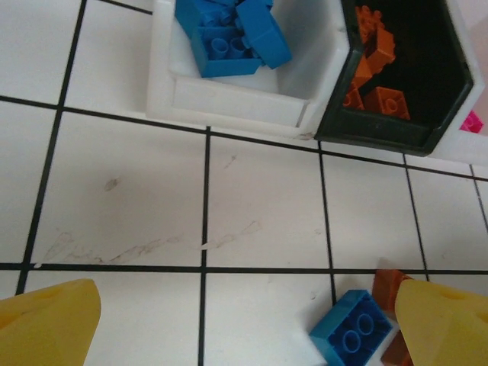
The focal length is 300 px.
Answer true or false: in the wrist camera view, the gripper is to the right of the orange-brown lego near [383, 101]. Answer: false
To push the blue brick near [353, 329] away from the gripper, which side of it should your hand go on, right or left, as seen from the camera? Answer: left
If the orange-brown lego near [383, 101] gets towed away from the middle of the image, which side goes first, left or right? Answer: right
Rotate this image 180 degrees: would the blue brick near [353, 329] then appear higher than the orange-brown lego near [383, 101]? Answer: yes
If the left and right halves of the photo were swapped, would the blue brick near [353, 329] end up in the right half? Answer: no
